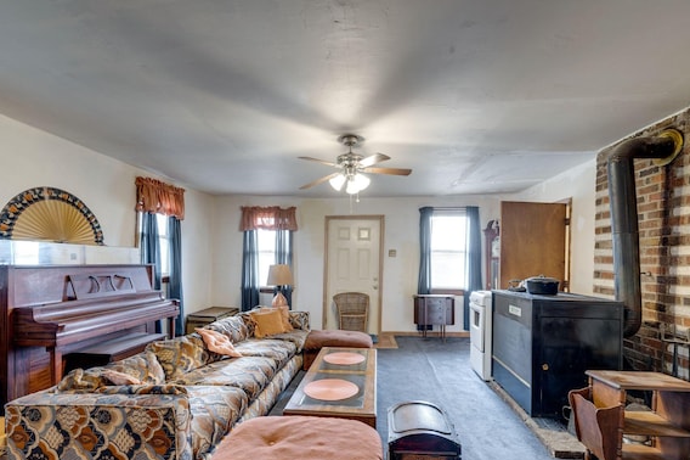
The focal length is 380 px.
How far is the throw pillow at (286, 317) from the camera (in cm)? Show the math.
Edges: (282, 306), (290, 332)
Physical size: about 32.3 cm
Size in the image = sqrt((290 - 282)^2 + (332 - 306)^2) = 27 px
Distance = focal length * physical size / size in the image = 380 * 32.3 / 27 = 454.6 cm
